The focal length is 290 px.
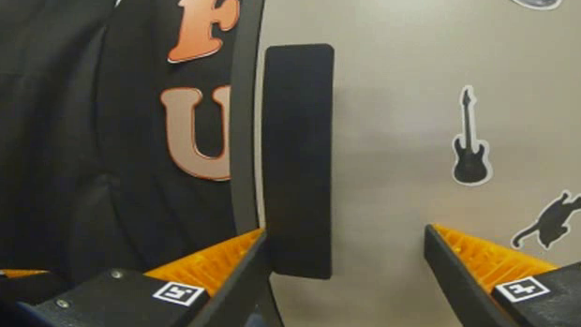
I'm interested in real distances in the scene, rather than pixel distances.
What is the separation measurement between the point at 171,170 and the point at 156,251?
38.6 cm

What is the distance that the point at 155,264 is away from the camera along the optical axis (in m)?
0.942

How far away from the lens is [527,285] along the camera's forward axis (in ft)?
0.191

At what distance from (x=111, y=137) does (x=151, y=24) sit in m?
0.439

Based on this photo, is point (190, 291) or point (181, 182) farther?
point (181, 182)

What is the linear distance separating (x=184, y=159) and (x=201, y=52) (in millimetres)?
375

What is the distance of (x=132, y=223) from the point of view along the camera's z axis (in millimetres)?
884

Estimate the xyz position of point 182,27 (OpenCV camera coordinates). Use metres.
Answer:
(-0.369, -0.462, 0.746)

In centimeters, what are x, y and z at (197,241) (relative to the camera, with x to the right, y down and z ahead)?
(-34.6, 32.1, 94.1)

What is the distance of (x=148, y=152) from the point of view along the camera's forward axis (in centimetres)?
85.0

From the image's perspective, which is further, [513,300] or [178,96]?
[178,96]

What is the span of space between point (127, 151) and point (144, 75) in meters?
0.284

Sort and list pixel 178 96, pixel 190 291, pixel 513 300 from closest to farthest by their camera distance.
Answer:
pixel 513 300 → pixel 190 291 → pixel 178 96

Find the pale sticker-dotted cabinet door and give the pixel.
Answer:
(485,147)

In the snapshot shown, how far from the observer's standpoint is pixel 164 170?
87.1 centimetres

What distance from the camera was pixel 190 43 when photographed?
0.751 metres

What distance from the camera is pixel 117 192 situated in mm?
848

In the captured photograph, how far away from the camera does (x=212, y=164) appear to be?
33.50 inches
